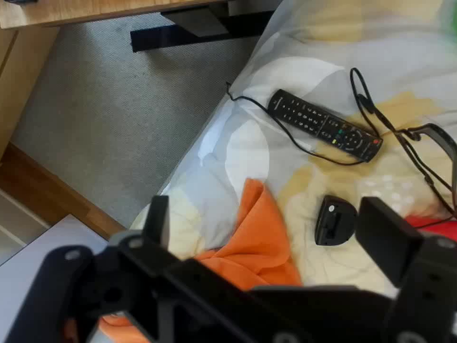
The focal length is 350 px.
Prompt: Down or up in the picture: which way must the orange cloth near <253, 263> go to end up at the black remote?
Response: Up

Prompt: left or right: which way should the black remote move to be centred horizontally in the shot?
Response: Left

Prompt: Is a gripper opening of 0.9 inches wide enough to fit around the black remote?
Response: Nope

